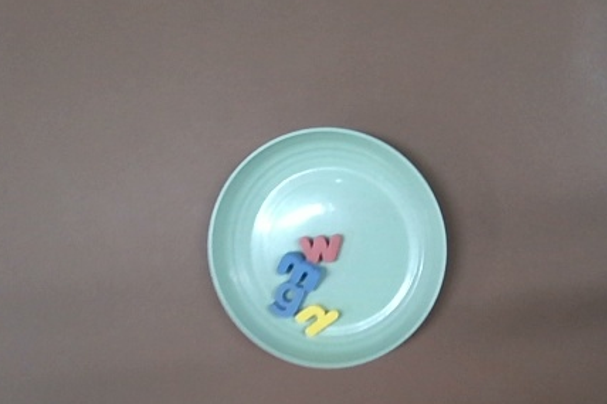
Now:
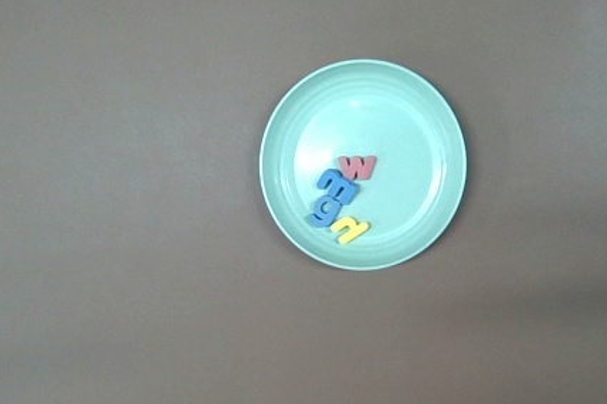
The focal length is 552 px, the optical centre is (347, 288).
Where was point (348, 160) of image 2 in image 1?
[310, 241]
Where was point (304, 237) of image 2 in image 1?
[265, 330]
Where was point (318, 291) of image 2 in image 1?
[287, 388]
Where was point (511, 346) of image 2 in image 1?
out of view
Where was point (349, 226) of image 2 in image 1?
[317, 315]
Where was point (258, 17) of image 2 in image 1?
[202, 86]
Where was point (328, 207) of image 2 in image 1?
[291, 295]
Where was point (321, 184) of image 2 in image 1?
[281, 270]
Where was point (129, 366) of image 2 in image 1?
out of view
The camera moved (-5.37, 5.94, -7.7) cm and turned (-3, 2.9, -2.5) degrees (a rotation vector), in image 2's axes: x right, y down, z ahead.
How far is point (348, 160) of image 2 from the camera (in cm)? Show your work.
Same point in image 1: (310, 241)
Lens distortion: small
With the camera's turn undone = (310, 241) rotated by (3, -2.9, 2.5) degrees = (284, 209)
Parallax in x = 284 − 348 = -64 px
Pixels from centre = 284 − 347 = -63 px
Depth = (focal length × move right − pixels from centre × move ahead) ÷ parallax = (552 × (-5.37) − (-63) × (-7.7)) ÷ (-64) = (-2964.24 − 485.1) ÷ (-64) = -3449.34 ÷ (-64) = 53.9 cm
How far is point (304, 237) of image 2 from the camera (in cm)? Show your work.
Same point in image 1: (265, 330)
Lens distortion: small
With the camera's turn undone = (265, 330) rotated by (3, -2.9, 2.5) degrees = (235, 297)
Parallax in x = 235 − 304 = -69 px
Pixels from centre = 235 − 347 = -112 px
Depth = (focal length × move right − pixels from centre × move ahead) ÷ parallax = (552 × (-5.37) − (-112) × (-7.7)) ÷ (-69) = (-2964.24 − 862.4) ÷ (-69) = -3826.64 ÷ (-69) = 55.5 cm
